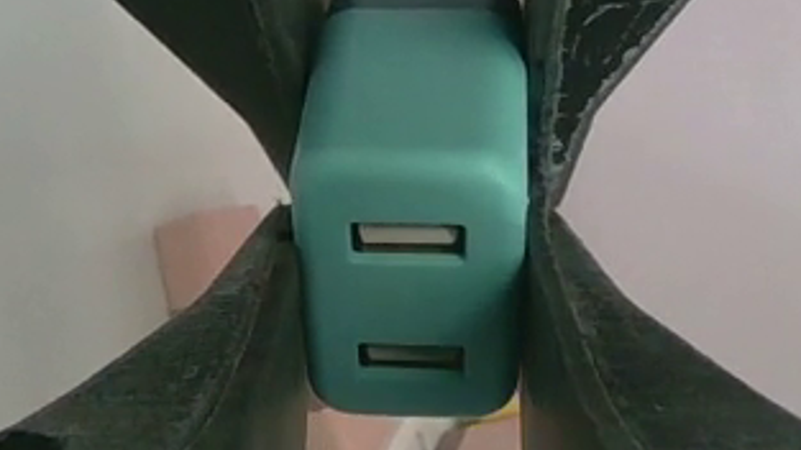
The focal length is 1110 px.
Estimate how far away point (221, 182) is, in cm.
45.1
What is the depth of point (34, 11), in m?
0.383
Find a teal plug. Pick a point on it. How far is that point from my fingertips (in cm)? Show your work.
Where the fingertips would meet: pixel (417, 228), depth ≈ 14.9 cm
Teal plug: pixel (408, 167), depth ≈ 11.6 cm
Forward = object depth - fingertip depth = 11.6 - 14.9 = -3.3 cm
Right of the fingertips ≈ -0.1 cm
Down from the fingertips ≈ -1.0 cm
Distance = sqrt(forward^2 + right^2 + down^2) = sqrt((-3.3)^2 + (-0.1)^2 + (-1.0)^2) = 3.4 cm
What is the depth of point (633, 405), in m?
0.084
